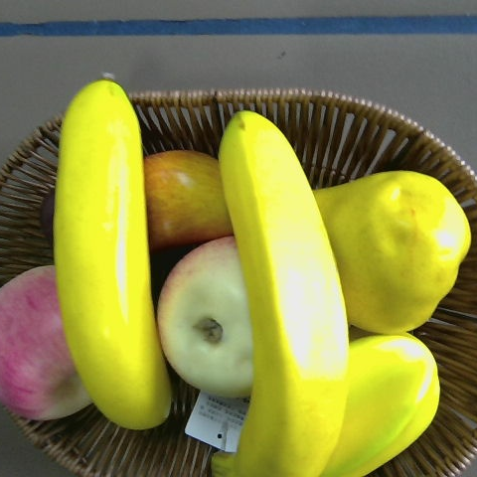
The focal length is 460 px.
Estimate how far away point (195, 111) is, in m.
0.256
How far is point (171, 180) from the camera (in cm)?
23.9
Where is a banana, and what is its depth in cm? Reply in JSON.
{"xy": [101, 253], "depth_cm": 20.2}
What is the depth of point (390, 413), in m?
0.204
